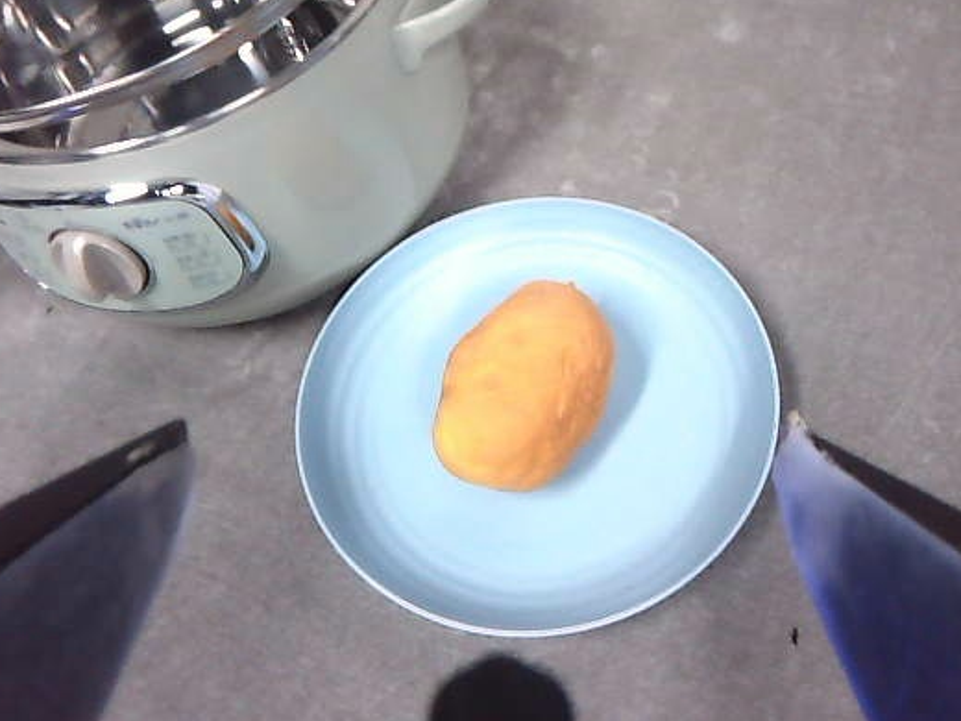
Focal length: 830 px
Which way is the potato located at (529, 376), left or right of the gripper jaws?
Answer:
Right.
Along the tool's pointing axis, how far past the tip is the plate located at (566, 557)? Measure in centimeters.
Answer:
14.8 centimeters.
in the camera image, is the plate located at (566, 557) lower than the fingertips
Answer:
Yes.
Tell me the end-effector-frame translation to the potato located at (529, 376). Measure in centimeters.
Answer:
Right: 1.6 centimeters, down: 7.3 centimeters, forward: 16.1 centimeters.
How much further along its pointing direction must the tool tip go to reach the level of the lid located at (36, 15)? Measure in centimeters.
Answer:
34.1 centimeters.
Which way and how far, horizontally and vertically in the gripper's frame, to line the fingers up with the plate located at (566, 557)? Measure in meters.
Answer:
Right: 0.031 meters, down: 0.145 meters.
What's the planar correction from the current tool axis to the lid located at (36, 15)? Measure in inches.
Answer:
Left: 9.2 inches, up: 1.7 inches.
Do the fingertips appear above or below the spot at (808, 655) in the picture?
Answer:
Above.
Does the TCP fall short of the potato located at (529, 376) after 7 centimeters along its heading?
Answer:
Yes.
